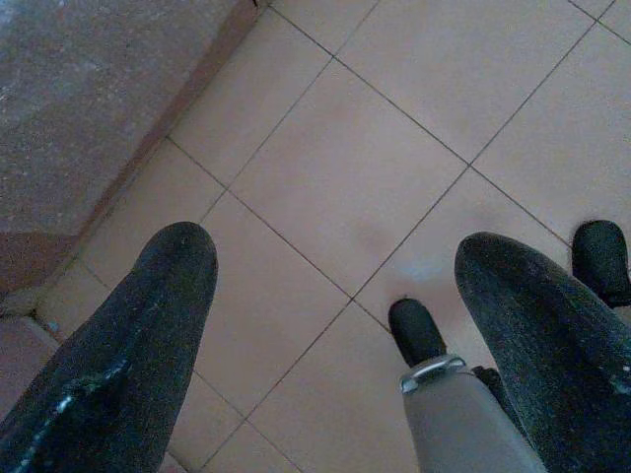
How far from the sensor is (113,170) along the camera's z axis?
63.4cm

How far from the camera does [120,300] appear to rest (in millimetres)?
69

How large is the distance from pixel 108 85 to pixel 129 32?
0.236 feet

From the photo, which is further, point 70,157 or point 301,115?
point 301,115

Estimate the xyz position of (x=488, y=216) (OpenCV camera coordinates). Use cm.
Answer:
(27.5, -3.5, 63.8)

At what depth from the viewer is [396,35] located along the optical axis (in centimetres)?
65.5

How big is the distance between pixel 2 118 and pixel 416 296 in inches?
23.37

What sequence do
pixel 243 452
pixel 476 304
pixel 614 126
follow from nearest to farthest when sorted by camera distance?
1. pixel 476 304
2. pixel 614 126
3. pixel 243 452

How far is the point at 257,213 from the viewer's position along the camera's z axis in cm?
70.6

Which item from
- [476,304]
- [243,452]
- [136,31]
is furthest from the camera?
[243,452]

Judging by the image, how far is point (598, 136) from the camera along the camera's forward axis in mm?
608

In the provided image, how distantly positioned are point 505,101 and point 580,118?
0.377ft

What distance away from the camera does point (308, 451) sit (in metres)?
0.698

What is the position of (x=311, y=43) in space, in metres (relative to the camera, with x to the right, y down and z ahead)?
(-0.011, -0.333, 0.679)

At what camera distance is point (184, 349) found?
8.1 cm

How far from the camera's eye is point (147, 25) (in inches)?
18.83

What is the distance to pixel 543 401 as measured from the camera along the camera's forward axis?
7.0 cm

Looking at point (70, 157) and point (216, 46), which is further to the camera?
point (216, 46)

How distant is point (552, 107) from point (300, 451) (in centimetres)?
71.0

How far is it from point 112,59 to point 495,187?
0.569m

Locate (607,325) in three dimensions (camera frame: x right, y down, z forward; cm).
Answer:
(4.6, 1.4, 6.2)

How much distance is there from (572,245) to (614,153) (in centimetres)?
15.4

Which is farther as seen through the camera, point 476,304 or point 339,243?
point 339,243
